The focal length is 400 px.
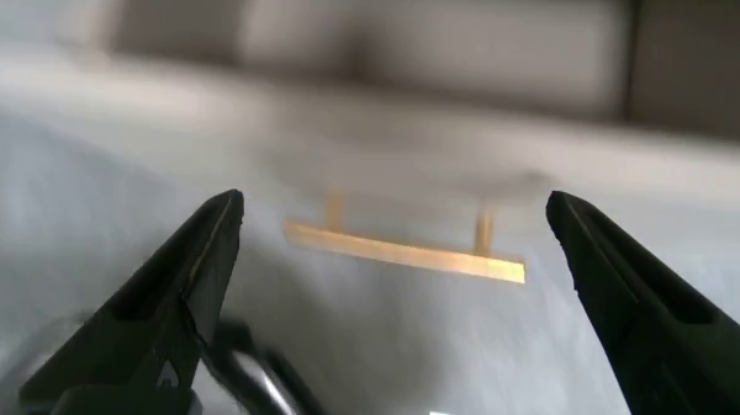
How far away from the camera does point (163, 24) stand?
23.8 cm

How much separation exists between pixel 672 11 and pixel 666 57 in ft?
0.112

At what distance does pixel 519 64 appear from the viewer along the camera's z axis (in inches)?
13.05

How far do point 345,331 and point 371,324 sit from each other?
0.073ft

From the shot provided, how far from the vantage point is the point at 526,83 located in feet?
1.076

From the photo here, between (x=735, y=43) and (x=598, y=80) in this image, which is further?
(x=598, y=80)

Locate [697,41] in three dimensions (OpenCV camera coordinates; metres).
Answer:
(0.201, -0.102, 0.249)

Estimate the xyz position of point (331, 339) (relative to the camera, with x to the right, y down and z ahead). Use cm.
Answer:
(-3.1, 10.6, 32.1)

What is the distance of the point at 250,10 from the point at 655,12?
0.321 meters

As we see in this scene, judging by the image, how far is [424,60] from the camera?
33.8cm

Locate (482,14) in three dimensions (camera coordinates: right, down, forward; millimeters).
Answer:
(96, -165, 344)

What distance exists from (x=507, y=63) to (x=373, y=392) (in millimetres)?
283

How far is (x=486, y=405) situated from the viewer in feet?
0.967

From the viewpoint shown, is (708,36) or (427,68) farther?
(427,68)

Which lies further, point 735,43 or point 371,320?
point 371,320

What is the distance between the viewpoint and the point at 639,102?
0.301 metres

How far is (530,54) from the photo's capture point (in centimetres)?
33.3

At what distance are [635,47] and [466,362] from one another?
0.282 metres

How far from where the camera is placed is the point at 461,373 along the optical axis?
0.298 m

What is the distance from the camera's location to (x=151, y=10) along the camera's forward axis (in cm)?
22.5

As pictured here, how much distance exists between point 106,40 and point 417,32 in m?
0.233
